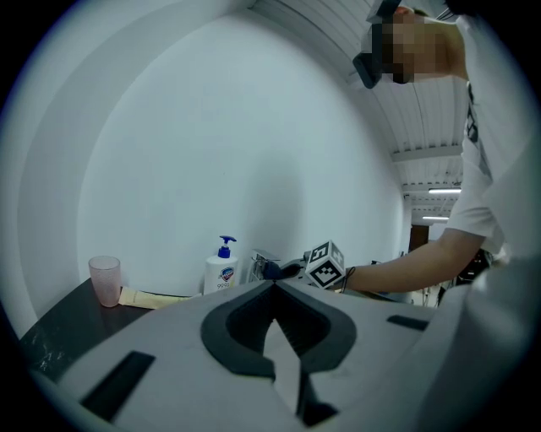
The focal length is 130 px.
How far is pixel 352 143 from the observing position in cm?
77.8

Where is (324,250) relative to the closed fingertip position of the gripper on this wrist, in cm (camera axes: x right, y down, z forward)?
(11.4, 2.7, 16.3)

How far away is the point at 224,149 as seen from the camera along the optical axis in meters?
0.361

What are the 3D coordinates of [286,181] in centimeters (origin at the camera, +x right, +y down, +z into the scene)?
(6.3, -13.0, 48.3)

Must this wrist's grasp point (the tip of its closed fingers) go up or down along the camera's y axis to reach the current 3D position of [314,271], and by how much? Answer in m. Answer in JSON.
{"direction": "down", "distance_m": 0.066}

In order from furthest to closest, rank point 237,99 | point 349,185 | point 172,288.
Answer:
point 349,185 → point 237,99 → point 172,288

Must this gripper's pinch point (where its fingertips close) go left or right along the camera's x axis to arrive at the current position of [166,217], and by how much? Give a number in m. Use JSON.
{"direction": "left", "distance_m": 0.290}

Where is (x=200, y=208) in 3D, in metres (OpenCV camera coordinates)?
(-0.200, -0.018, 0.338)

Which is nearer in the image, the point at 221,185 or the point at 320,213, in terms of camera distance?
the point at 221,185

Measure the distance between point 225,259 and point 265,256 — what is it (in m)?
0.107

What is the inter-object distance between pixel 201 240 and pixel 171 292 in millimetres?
194

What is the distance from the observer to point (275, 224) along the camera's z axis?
0.463 m

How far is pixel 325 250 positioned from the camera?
26.6 centimetres

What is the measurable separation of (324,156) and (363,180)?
53.4 cm

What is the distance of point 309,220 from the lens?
0.551 meters

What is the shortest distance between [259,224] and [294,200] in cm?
18.0

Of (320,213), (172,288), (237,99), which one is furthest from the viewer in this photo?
(320,213)

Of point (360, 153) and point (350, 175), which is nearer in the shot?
point (350, 175)

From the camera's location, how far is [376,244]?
1.100 m

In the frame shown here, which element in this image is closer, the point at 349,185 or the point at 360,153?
the point at 349,185

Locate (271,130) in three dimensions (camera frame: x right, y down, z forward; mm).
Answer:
(4, -330, 442)

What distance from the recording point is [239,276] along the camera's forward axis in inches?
15.70

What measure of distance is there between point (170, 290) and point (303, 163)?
674 mm

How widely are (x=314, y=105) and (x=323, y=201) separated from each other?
0.548 meters

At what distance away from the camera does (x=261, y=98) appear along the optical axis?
41.0cm

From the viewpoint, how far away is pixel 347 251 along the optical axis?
0.751 m

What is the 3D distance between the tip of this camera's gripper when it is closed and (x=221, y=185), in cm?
33.2
